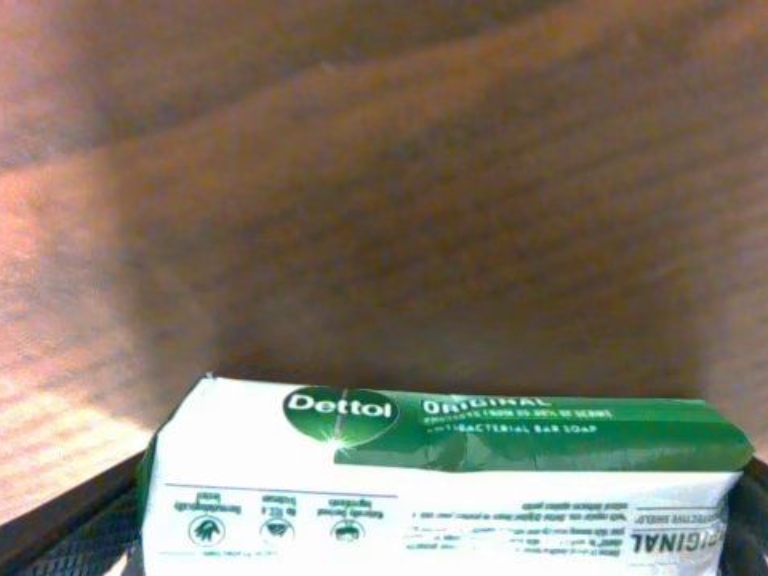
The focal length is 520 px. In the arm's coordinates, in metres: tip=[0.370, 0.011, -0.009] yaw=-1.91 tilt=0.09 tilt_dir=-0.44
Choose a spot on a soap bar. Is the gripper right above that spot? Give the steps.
Soap bar: at (319, 479)
Spot straight below the gripper: (443, 476)
Error right in the picture ≈ -0.017 m
Error up in the picture ≈ 0.016 m
Picture right, in the arm's axes = (cos(yaw), sin(yaw)) = (cos(-1.91), sin(-1.91)) = (-0.333, -0.943)
Picture up, in the arm's axes = (-sin(yaw), cos(yaw)) = (0.943, -0.333)
Move = error right × picture right + error up × picture up = -0.017 × (-0.333, -0.943) + 0.016 × (0.943, -0.333) = (0.021, 0.011) m
Goal = tip + move = (0.370, 0.011) + (0.021, 0.011) = (0.391, 0.022) m
Length of the move = √(0.021² + 0.011²) = 0.024 m
Lined up (within 0.02 m)? 0.024 ≥ 0.02, so no
